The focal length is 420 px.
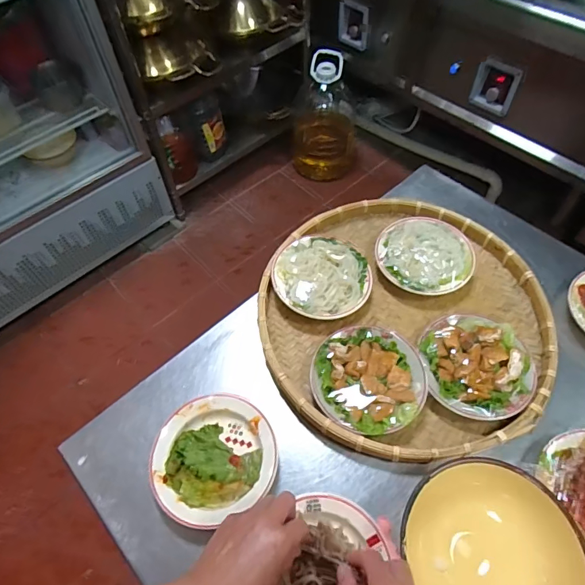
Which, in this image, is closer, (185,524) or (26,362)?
(185,524)

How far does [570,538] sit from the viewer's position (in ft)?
1.35

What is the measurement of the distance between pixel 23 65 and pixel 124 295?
72.4 cm

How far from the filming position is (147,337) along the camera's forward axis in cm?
138.8

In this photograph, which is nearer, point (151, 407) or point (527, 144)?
point (151, 407)

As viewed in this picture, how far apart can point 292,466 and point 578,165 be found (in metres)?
1.12

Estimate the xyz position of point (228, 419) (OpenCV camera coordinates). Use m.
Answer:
(-0.083, 0.164, 0.548)

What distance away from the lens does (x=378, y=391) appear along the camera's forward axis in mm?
537

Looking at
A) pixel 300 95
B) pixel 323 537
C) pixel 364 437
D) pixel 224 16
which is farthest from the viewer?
pixel 300 95

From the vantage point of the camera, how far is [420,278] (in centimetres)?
61.1

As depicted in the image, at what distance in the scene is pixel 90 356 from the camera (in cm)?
130.9

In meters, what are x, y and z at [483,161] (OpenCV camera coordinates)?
(0.674, -0.461, 1.490)

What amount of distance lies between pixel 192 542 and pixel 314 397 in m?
0.21

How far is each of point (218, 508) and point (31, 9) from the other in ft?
4.05

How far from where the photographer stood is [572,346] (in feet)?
1.91

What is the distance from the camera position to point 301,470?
52.1cm

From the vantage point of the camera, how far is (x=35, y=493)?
1.14 m

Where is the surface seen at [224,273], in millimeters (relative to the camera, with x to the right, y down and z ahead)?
(-231, -66, 1445)

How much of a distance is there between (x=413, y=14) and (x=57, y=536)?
171.7 cm

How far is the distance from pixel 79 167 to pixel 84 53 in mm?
296

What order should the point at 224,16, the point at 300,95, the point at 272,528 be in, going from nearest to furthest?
the point at 272,528, the point at 224,16, the point at 300,95

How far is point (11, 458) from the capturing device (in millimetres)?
1181

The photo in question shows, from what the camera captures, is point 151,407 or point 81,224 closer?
point 151,407
